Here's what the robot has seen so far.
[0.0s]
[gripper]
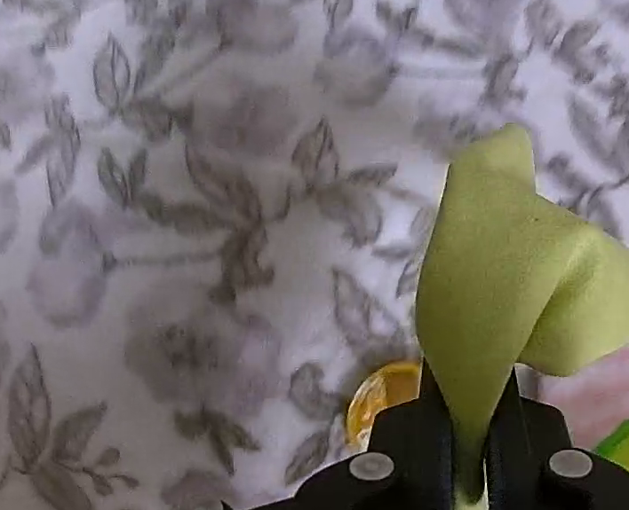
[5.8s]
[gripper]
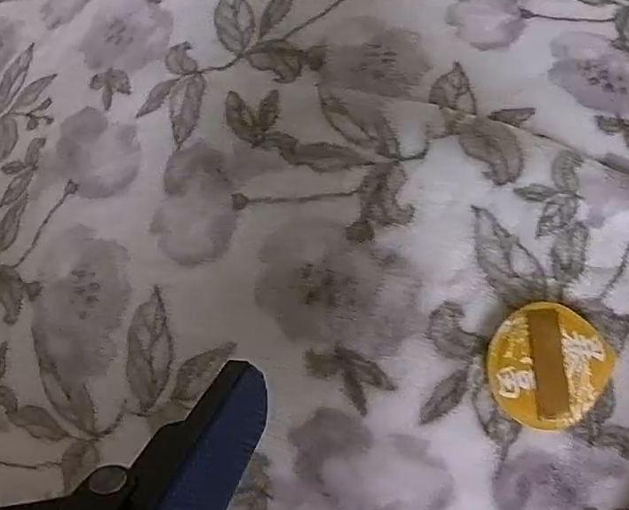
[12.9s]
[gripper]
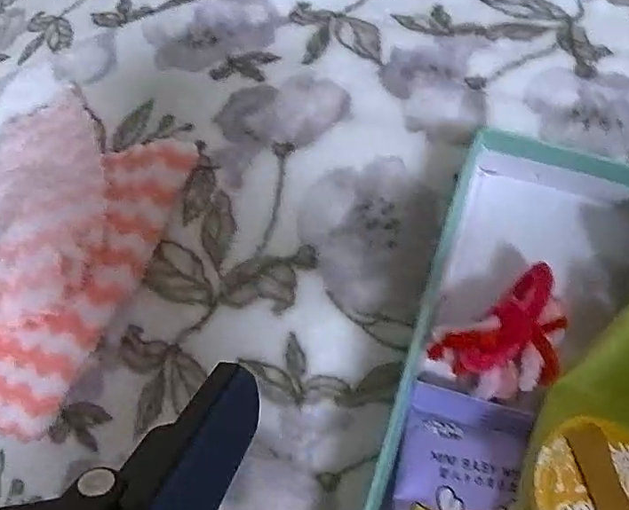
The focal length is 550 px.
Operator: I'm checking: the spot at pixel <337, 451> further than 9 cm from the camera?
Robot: Yes.
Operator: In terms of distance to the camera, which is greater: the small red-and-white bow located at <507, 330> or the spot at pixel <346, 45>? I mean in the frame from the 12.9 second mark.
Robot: The spot at pixel <346, 45>.
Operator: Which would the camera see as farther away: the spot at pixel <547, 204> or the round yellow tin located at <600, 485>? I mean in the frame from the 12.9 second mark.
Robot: The spot at pixel <547, 204>.
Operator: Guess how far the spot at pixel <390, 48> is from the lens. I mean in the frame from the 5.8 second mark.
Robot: 27.4 cm.
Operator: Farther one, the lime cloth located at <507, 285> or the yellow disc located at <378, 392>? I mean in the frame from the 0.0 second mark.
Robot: The yellow disc.
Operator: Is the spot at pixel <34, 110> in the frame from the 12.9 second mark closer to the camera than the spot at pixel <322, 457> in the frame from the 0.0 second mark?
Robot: No.
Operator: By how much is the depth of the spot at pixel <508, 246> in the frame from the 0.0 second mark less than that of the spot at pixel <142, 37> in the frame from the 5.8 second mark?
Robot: 20.4 cm.
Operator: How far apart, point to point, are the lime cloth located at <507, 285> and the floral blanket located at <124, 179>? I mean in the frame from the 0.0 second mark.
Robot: 22.3 cm.
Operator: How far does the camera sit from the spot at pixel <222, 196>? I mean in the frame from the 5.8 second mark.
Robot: 26.0 cm.
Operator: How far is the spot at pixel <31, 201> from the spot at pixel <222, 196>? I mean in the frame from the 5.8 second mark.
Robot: 12.0 cm.
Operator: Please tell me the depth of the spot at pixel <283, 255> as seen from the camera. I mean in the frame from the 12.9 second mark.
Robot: 23.6 cm.
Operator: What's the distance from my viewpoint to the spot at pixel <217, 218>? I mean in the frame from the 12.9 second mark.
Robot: 24.8 cm.
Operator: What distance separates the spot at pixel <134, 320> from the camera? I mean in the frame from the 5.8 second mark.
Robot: 24.8 cm.
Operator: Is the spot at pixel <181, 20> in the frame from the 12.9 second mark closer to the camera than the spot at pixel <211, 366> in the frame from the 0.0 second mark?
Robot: No.
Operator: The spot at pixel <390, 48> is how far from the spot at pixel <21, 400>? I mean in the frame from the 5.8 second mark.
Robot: 26.7 cm.
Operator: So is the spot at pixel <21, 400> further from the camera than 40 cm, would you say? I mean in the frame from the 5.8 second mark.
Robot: No.
